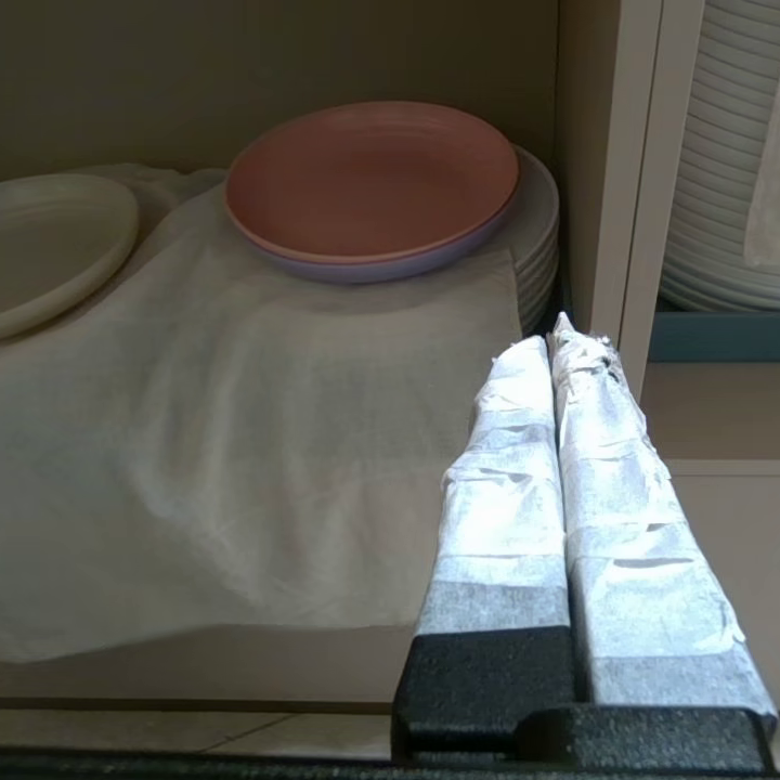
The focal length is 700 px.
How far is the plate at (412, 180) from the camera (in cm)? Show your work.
Real size: about 18.8 cm
Opposite edges: (226, 189), (517, 175)
Size in the image = sqrt((517 - 226)^2 + (189 - 175)^2) = 291 px
Distance = focal length * real size / size in the image = 700 * 18.8 / 291 = 45.2 cm
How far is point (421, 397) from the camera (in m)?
0.401
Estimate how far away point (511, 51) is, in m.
0.577
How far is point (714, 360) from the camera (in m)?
0.479
